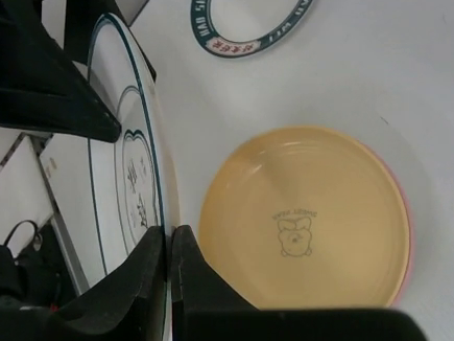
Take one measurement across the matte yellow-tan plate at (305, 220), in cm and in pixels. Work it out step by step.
Real size ≈ 19.3 cm
Edges: (200, 217), (407, 217)
Apparent size = 407 − 200 = 207 px
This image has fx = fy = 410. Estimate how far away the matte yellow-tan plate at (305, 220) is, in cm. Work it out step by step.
Distance from the camera = focal length × real size ÷ apparent size = 410 × 19.3 ÷ 207 = 38.2 cm
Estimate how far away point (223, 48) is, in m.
0.498
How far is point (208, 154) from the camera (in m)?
0.495
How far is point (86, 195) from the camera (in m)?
0.635
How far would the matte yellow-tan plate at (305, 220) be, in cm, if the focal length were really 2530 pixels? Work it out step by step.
Distance from the camera = focal length × real size ÷ apparent size = 2530 × 19.3 ÷ 207 = 235.9 cm
